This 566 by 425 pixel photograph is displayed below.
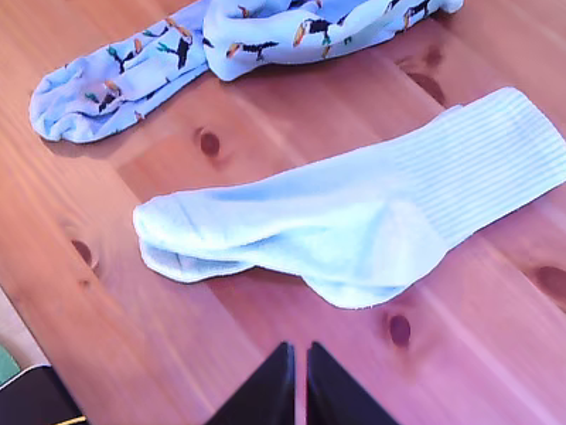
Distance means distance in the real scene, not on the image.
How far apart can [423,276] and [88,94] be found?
0.226 metres

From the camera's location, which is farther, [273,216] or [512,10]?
[512,10]

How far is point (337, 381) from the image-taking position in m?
0.110

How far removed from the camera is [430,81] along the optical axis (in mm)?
413

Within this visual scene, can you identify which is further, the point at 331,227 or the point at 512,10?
the point at 512,10

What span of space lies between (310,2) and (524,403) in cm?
27.6

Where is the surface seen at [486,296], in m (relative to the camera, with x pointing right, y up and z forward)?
(0.109, -0.045, 0.343)

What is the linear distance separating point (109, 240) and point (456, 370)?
0.654ft

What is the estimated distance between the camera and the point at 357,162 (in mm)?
332

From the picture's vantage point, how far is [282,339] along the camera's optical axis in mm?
331

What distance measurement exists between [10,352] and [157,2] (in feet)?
2.811

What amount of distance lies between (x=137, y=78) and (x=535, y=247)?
0.837 ft

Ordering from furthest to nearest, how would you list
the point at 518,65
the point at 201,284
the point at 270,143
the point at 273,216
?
the point at 518,65
the point at 270,143
the point at 201,284
the point at 273,216

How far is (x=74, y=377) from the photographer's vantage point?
322 millimetres

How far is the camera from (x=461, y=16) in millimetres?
440

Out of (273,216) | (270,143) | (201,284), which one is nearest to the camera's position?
(273,216)

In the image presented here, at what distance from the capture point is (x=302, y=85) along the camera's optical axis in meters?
0.411

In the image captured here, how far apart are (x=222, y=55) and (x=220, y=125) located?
42mm

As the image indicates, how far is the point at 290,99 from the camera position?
40.6 cm

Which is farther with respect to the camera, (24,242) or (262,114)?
(262,114)

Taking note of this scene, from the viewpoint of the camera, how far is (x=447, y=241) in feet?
1.120

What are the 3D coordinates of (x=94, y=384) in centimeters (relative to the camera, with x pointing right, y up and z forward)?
(-9.5, -8.6, 32.1)

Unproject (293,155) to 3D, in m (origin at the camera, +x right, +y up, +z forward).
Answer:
(0.006, 0.035, 0.386)
